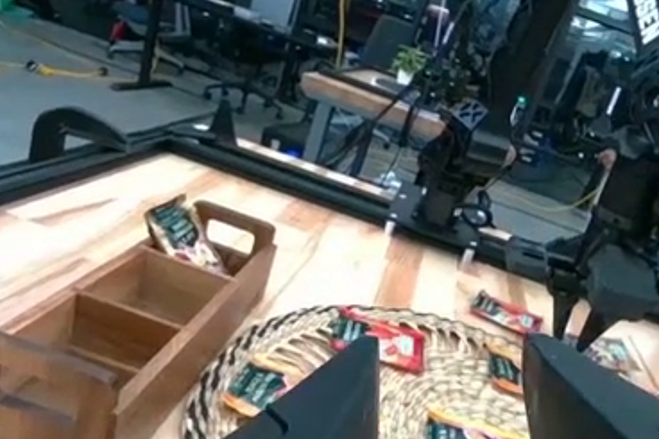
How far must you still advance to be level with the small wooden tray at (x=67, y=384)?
11.7 centimetres
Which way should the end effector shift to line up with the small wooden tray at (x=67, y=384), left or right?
left
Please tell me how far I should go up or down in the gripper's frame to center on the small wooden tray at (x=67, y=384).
down by 7.7 centimetres
